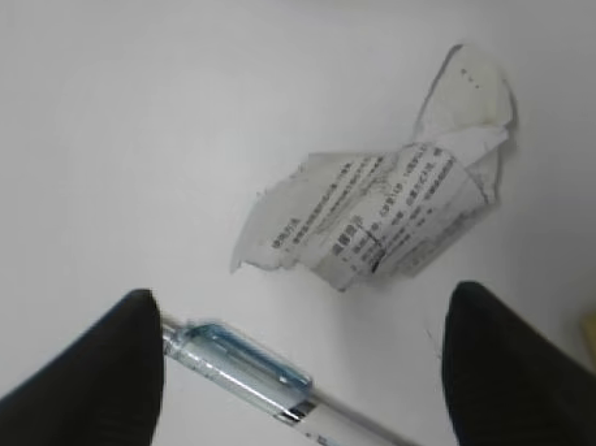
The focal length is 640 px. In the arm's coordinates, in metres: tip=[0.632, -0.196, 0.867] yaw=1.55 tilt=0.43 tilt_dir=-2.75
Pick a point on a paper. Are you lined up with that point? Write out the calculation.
Paper: at (380, 212)
Where the gripper would land: (333, 290)
Gap right in the image ≈ 0.012 m
Gap up in the image ≈ 0.020 m
Image right, in the arm's axes = (cos(yaw), sin(yaw)) = (cos(1.55), sin(1.55)) = (0.021, 1.000)
Image up, in the arm's axes = (-sin(yaw), cos(yaw)) = (-1.000, 0.021)
Move = gap right × image right + gap up × image up = 0.012 × (0.021, 1.000) + 0.020 × (-1.000, 0.021) = (-0.020, 0.012) m
New position = tip + move = (0.632, -0.196) + (-0.020, 0.012) = (0.612, -0.184) m
Distance to move = √((-0.020)² + 0.012²) = 0.023 m
Lined up (within 0.02 m)? 0.023 ≥ 0.02, so no
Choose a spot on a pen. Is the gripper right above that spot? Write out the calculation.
Pen: at (284, 401)
Where the gripper would land: (333, 290)
Gap right in the image ≈ -0.020 m
Gap up in the image ≈ -0.041 m
Image right, in the arm's axes = (cos(yaw), sin(yaw)) = (cos(1.55), sin(1.55)) = (0.021, 1.000)
Image up, in the arm's axes = (-sin(yaw), cos(yaw)) = (-1.000, 0.021)
Move = gap right × image right + gap up × image up = -0.020 × (0.021, 1.000) + (-0.041) × (-1.000, 0.021) = (0.041, -0.021) m
New position = tip + move = (0.632, -0.196) + (0.041, -0.021) = (0.673, -0.217) m
Distance to move = √(0.041² + (-0.021)²) = 0.046 m
Lined up (within 0.02 m)? 0.046 ≥ 0.02, so no
